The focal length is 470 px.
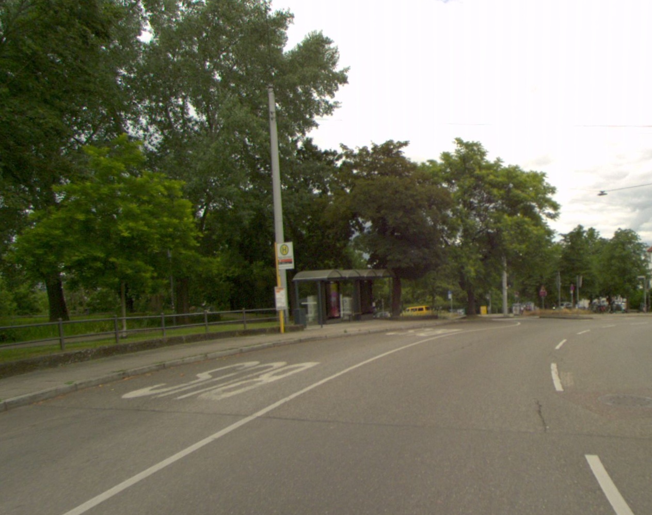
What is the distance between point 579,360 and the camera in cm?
1079

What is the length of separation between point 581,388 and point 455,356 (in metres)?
4.75

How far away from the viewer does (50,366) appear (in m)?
11.2

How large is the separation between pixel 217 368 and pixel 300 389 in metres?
3.88

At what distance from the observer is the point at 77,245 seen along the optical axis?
1756 centimetres

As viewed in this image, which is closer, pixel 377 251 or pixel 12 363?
pixel 12 363

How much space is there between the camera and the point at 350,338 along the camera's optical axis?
57.9 feet

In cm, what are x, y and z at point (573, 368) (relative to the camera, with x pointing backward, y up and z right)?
(-955, -250, 561)

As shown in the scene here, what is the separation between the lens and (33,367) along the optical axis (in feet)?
35.3

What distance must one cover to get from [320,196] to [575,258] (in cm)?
2785

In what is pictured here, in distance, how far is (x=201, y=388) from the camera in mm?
9444

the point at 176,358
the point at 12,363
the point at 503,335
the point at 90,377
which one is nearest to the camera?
the point at 90,377

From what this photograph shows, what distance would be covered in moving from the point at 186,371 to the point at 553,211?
2503cm

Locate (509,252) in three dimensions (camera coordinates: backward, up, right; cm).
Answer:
(-2904, 44, 1199)

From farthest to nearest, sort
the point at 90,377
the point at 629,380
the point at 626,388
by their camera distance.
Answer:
the point at 90,377
the point at 629,380
the point at 626,388

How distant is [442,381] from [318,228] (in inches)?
1085

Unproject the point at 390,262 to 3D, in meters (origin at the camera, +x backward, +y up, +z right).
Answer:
(-29.34, -0.33, 4.20)

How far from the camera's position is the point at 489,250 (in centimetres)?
2984

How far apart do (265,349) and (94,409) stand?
6488 mm

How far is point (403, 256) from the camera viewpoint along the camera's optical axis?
2573 centimetres

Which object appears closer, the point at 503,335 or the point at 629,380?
the point at 629,380

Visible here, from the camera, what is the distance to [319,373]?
10270mm

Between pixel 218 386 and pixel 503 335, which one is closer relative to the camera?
pixel 218 386
